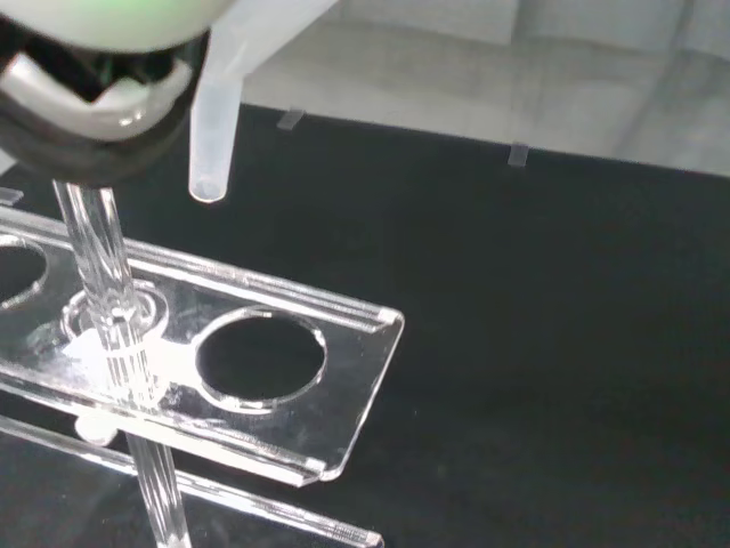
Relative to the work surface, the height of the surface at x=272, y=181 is 0.0 cm.
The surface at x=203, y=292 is 18.7 cm above the work surface.
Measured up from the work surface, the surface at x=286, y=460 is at 18.0 cm.
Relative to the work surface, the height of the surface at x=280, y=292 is 18.3 cm.
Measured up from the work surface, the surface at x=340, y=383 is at 18.2 cm.
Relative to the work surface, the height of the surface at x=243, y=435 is 18.1 cm.
